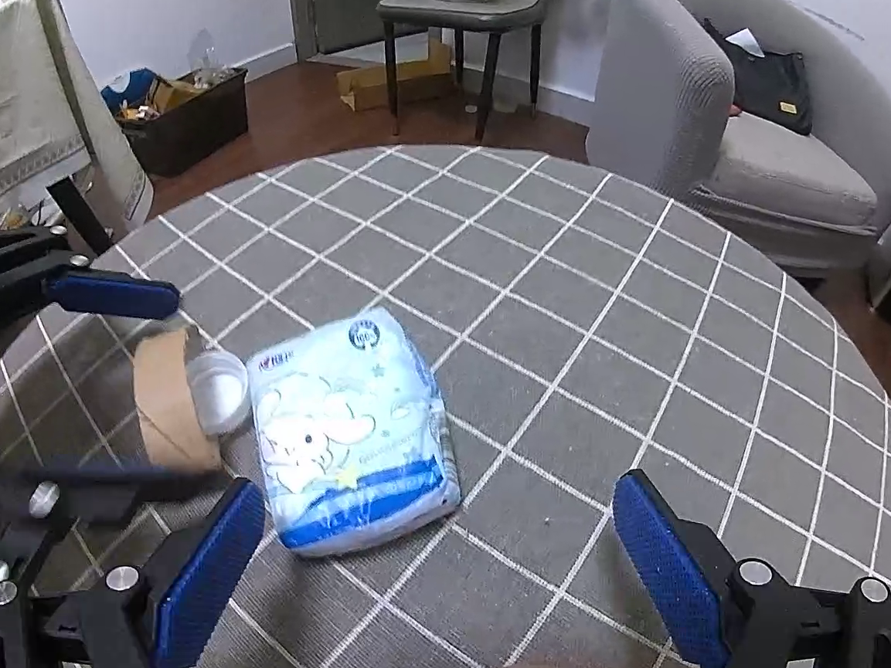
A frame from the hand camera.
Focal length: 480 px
> I'm about to grab the blue-white tissue pack at (351, 418). How wide is it? A rough figure will do. Tell me briefly.
I'd put it at 60 millimeters.
> The blue-white tissue pack at (351, 418) — depth? A rough figure will do. Tell me briefly.
Its depth is about 146 millimeters.
> What is the depth value of the spent cardboard tape core at (175, 442)? A rough figure will do. Tell me briefly.
129 millimeters from the camera.
> Depth estimate for the grey checked cloth at (595, 330), please. A rough figure will do. Tell me briefly.
Roughly 190 millimeters from the viewpoint.
> Along the viewing direction, how far away is the grey armchair at (814, 201)? A rough figure will do. Tell me briefly.
Estimated at 649 millimeters.
